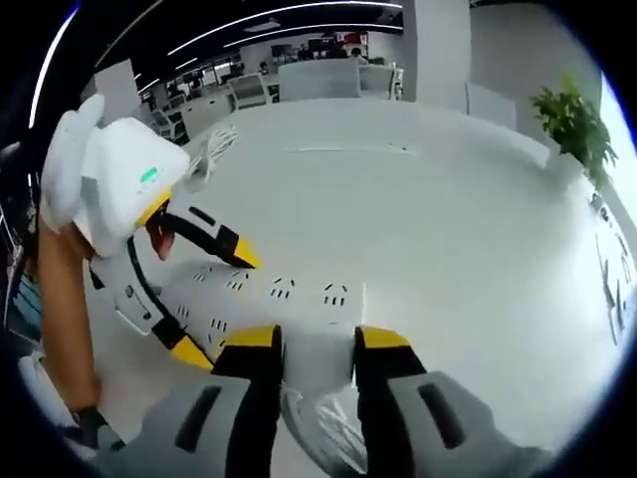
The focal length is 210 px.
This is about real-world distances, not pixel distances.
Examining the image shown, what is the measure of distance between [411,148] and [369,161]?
0.404 ft

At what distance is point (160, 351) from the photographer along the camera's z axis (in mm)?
158

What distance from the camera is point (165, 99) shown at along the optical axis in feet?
9.980

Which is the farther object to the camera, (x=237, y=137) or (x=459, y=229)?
(x=237, y=137)

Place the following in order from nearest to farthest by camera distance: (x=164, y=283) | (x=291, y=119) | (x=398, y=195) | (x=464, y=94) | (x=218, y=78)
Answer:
(x=164, y=283)
(x=398, y=195)
(x=291, y=119)
(x=464, y=94)
(x=218, y=78)

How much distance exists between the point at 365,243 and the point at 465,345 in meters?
0.154

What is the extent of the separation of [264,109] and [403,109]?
58.5cm

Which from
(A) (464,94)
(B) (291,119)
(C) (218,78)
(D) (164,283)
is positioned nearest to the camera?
(D) (164,283)

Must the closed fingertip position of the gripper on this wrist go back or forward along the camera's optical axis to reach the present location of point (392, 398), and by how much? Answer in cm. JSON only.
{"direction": "back", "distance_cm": 7.8}

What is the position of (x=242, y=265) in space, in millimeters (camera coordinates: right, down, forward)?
(-79, 26, 207)

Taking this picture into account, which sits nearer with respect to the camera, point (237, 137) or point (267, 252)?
point (267, 252)

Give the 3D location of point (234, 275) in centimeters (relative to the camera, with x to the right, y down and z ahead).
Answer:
(-8.6, 3.7, 20.2)

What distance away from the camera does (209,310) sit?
0.170 meters

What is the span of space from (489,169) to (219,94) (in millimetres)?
2923

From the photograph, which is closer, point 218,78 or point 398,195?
point 398,195

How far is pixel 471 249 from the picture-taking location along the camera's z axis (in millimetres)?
209

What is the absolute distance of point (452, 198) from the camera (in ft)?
0.895

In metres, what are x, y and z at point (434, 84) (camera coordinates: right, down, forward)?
(1.473, -1.977, 1.813)

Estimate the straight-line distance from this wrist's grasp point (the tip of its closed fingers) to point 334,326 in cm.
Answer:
2.8

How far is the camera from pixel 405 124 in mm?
500

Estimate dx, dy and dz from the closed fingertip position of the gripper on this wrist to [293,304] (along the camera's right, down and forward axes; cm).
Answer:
(-3.3, 0.0, 4.7)

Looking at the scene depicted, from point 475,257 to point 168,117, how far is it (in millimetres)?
3598

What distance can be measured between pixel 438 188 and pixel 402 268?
6.91 inches

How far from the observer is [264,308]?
0.171 meters

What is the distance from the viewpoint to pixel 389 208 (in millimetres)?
268

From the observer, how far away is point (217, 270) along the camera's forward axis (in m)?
0.210

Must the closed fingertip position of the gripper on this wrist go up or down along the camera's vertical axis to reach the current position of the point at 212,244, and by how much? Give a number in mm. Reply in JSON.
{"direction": "up", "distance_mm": 51}
